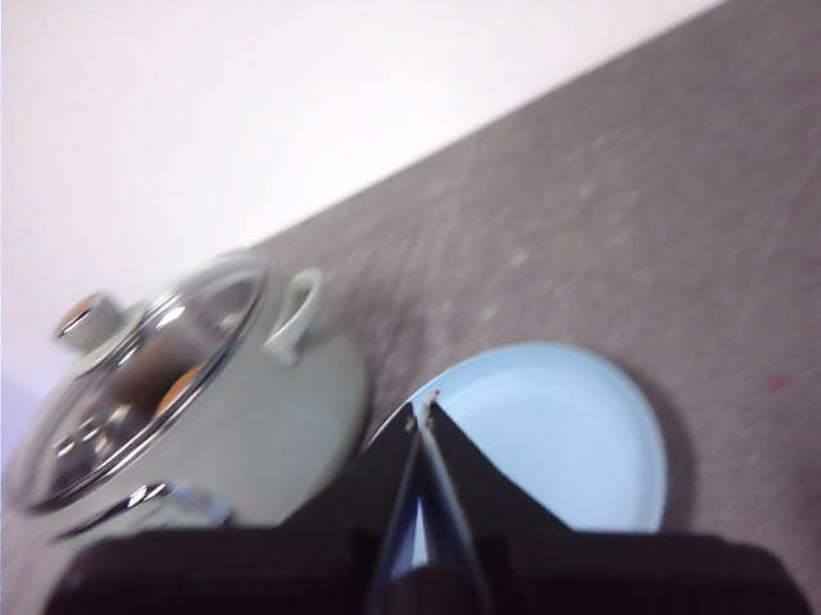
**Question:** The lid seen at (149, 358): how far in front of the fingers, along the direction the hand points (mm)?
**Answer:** Approximately 332 mm.

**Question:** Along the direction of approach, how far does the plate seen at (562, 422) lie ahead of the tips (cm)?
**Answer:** Something like 17.6 cm.

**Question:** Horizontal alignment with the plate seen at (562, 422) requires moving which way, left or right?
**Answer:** My answer: right.

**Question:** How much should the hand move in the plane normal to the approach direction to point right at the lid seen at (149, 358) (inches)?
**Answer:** Go 9.1 in to the left and 5.9 in down.

